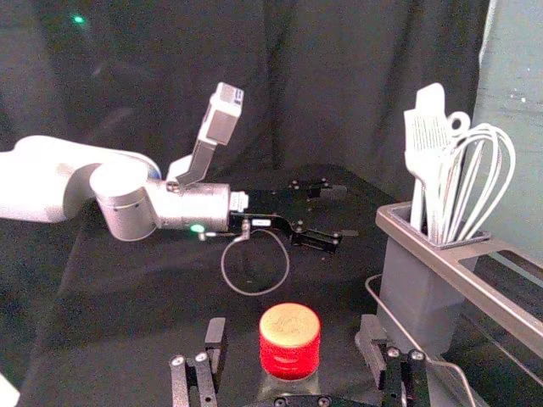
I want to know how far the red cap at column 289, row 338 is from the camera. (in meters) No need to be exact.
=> I'd say 0.15 m.
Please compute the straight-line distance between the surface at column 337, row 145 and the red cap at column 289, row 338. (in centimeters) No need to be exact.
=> They're about 77 cm apart.
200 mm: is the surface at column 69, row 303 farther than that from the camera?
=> Yes.
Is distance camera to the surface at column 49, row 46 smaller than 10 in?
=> No.
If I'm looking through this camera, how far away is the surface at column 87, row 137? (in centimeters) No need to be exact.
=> I'd say 72 cm.
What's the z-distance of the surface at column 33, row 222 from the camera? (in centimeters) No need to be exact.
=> The surface at column 33, row 222 sits about 74 cm away.
